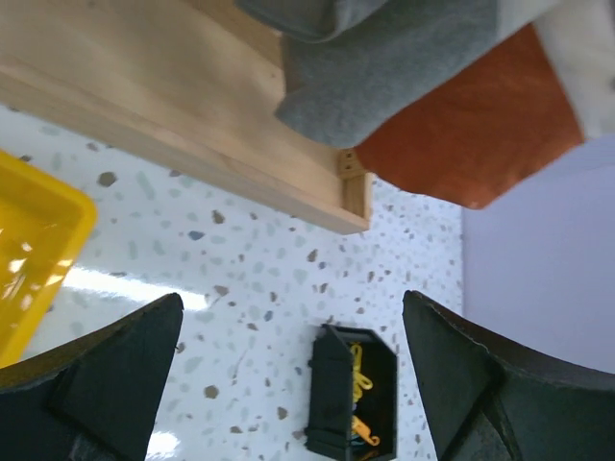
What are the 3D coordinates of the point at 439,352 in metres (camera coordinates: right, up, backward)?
(0.036, -0.034, -0.108)

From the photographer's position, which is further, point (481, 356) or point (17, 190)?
point (17, 190)

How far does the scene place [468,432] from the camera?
0.089 metres

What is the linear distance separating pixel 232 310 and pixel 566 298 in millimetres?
769

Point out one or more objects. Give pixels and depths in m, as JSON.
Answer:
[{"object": "grey brief", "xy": [413, 67], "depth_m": 0.280}]

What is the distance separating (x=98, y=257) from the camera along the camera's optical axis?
356mm

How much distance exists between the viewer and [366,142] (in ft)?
1.403

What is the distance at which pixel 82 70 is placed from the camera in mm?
363

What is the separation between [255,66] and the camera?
1.764ft

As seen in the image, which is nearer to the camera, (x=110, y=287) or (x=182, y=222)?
(x=110, y=287)

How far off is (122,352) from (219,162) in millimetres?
336

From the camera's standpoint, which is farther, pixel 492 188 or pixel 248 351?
pixel 248 351

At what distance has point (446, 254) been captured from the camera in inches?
37.10

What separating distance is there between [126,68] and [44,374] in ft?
1.336

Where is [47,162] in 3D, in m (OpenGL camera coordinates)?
(-0.241, 0.064, -0.336)

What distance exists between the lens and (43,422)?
7.0 cm

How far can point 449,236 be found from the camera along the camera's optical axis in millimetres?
969

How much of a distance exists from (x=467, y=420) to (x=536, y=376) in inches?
1.22
